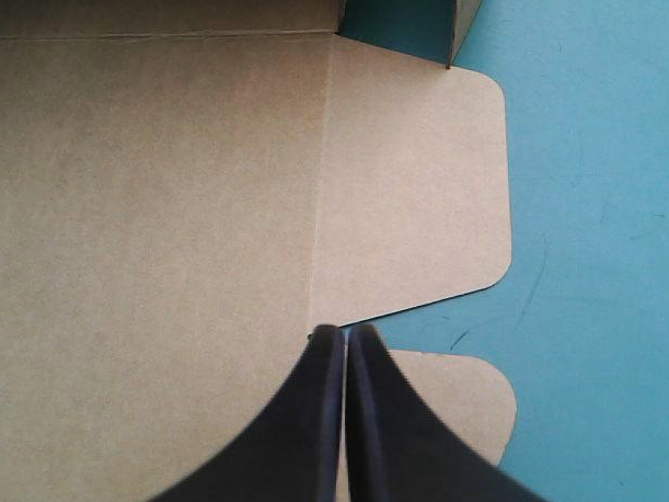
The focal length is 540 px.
Out of pixel (x=320, y=408) and pixel (x=356, y=153), closest to the camera is pixel (x=320, y=408).
The distance between the camera and pixel (x=277, y=94) comes out to 30.2 cm.
Of pixel (x=549, y=464) and pixel (x=560, y=37), the one farther from the camera is pixel (x=560, y=37).
Measured from the camera, pixel (x=287, y=204) is 28.2 cm away.
Between pixel (x=560, y=37) and pixel (x=356, y=153), the distance is 13.2 cm.
The distance from the camera to pixel (x=550, y=91) is 28.7 cm.
